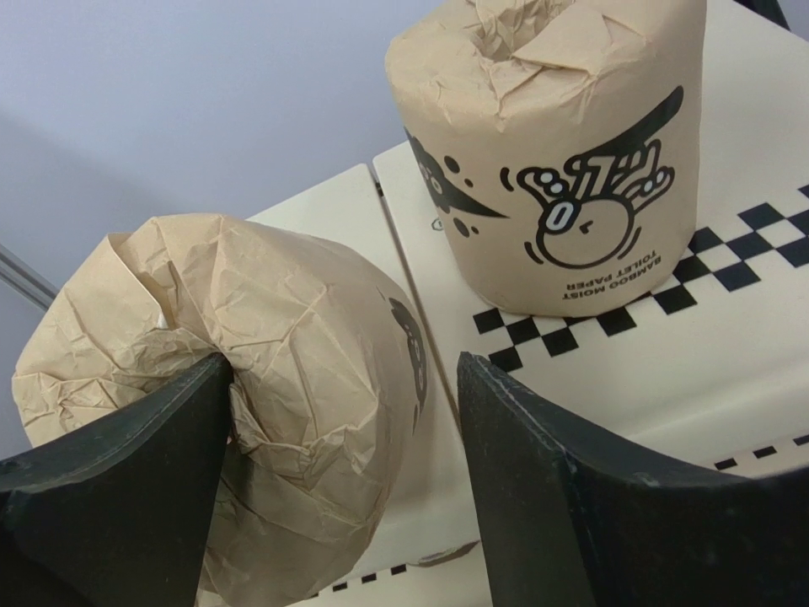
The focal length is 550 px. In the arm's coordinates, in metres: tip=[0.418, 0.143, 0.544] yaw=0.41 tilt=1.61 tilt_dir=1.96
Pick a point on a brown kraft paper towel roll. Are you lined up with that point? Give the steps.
Brown kraft paper towel roll: at (318, 418)
Going straight down, the gripper lands at: (342, 364)
Offset right in the picture ≈ -0.003 m
Offset up in the picture ≈ -0.019 m
Picture right, in the arm's axes = (cos(yaw), sin(yaw)) = (cos(0.41), sin(0.41)) = (0.917, 0.399)
Picture up, in the arm's axes = (-sin(yaw), cos(yaw)) = (-0.399, 0.917)
Move = offset right · picture right + offset up · picture up = -0.003 · (0.917, 0.399) + (-0.019) · (-0.399, 0.917) = (0.005, -0.019) m
Target = tip + move = (0.418, 0.143) + (0.005, -0.019) = (0.423, 0.124) m
Distance to move = √(0.005² + (-0.019)²) = 0.01965 m
Lined up (within 0.02 m)? 0.01965 < 0.02, so yes
